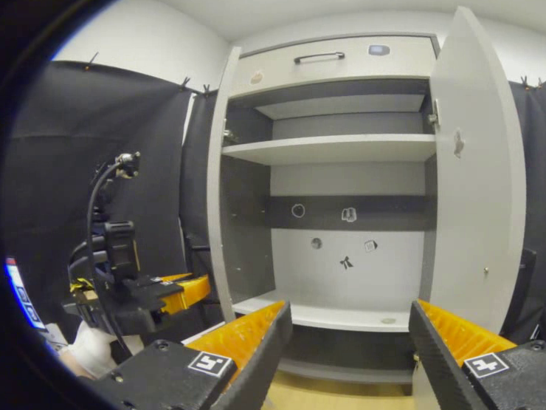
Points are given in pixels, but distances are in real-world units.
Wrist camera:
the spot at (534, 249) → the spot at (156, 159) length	184.5 centimetres.
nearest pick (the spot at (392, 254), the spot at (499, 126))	The spot at (499, 126).
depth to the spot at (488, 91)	12.3 centimetres.
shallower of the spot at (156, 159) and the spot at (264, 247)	The spot at (264, 247).
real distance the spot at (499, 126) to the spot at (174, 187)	116.1 centimetres.
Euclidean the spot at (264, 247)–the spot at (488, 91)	76.2 centimetres.
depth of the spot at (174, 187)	107.2 centimetres.
